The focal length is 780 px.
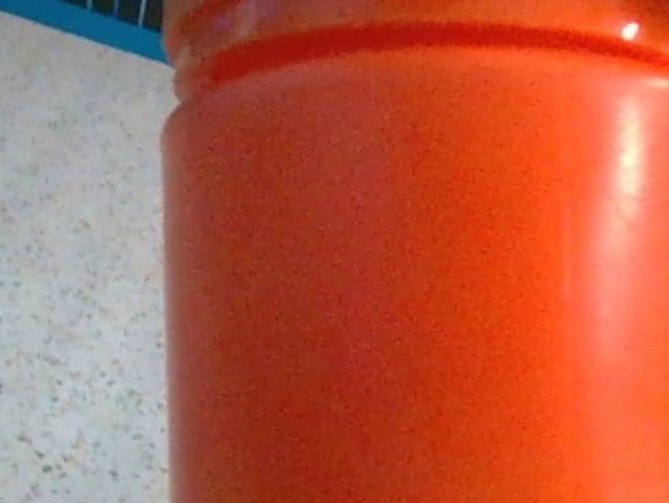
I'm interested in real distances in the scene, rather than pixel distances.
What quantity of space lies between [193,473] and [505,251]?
0.031 m

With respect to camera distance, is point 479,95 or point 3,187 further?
point 3,187

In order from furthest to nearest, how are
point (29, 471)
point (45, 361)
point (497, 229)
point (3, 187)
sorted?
point (3, 187) > point (45, 361) > point (29, 471) > point (497, 229)

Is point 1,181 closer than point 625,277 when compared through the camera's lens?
No

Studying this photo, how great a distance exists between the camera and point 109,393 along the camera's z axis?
0.328 m

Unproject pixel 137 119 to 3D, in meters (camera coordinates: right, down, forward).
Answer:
(-0.118, -0.080, 0.505)

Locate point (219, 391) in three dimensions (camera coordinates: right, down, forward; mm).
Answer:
(-8, 10, 59)

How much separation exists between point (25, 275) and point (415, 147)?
34.9 cm

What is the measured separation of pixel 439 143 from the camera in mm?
49

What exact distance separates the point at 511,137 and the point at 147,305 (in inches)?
13.43

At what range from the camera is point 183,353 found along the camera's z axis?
0.064 metres

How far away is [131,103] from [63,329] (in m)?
0.210

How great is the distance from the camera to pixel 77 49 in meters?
0.553

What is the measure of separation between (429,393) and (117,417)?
28.9cm

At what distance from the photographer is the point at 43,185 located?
0.424m

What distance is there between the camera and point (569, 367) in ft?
0.162

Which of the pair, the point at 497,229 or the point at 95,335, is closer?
the point at 497,229

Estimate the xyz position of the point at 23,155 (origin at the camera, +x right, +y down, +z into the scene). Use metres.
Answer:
(-0.161, -0.050, 0.441)

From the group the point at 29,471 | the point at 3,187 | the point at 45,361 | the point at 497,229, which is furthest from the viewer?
the point at 3,187

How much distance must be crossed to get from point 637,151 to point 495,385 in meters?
0.019

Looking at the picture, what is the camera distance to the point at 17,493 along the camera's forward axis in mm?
282

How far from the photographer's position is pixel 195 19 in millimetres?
63

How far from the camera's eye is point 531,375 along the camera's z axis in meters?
0.049
